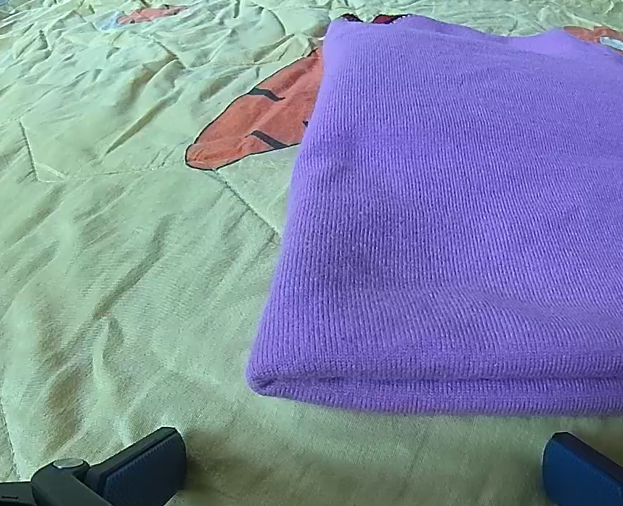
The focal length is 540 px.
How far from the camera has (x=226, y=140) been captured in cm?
27.7

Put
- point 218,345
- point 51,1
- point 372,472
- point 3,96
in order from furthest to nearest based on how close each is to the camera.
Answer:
point 51,1 > point 3,96 > point 218,345 > point 372,472

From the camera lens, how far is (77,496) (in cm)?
8.0

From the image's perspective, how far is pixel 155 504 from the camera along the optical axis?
0.117 metres

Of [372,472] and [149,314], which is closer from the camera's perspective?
[372,472]

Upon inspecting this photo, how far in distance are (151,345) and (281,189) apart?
0.095 meters

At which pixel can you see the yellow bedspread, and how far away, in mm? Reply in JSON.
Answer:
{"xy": [46, 229], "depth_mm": 230}

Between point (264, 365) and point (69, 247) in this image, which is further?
point (69, 247)

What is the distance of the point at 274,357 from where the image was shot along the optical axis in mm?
140

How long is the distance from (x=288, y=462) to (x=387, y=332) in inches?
1.77

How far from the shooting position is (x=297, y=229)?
0.175 m

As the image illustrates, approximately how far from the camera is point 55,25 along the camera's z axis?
48.0 cm

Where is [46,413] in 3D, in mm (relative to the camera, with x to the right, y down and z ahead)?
(-88, 50, 157)

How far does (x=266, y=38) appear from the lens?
40.3 cm

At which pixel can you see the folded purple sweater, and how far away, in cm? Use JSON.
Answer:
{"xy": [555, 229], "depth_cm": 18.0}

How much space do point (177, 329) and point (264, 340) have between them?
0.163ft

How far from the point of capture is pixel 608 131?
0.222 meters

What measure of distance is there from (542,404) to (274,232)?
12.2 cm

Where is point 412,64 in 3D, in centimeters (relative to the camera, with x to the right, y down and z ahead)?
(4.7, -9.3, 25.3)
